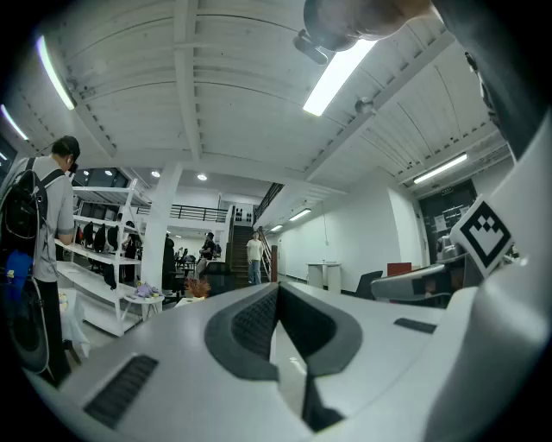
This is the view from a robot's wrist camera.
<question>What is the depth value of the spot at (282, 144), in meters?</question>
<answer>1.734 meters</answer>
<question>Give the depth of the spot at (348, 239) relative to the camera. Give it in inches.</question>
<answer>106.0 inches</answer>
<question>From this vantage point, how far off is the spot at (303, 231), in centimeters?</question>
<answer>447.2 centimeters</answer>
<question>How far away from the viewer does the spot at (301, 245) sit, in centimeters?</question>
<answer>450.6 centimeters</answer>
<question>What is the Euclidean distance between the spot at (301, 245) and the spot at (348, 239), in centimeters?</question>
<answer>201.0 centimeters</answer>
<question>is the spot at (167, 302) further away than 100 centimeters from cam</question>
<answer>Yes</answer>
